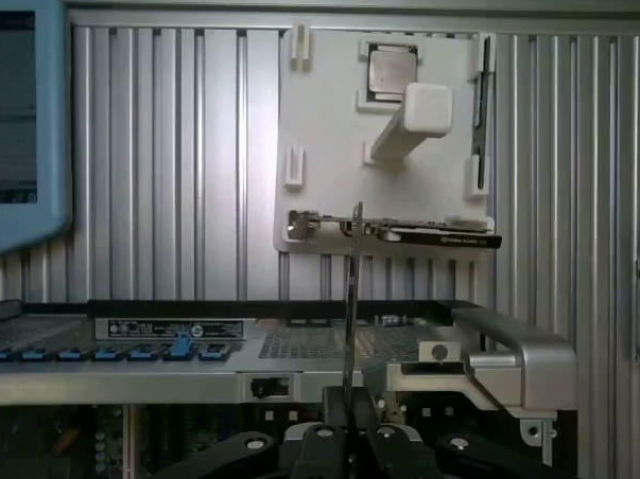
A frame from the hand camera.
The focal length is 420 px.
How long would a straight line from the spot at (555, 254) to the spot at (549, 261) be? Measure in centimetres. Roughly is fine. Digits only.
1
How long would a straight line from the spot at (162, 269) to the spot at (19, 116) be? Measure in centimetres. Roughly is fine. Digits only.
18
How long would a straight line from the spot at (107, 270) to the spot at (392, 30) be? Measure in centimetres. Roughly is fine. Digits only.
35
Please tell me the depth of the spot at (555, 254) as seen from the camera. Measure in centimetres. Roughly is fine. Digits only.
40
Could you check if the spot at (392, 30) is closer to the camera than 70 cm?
yes
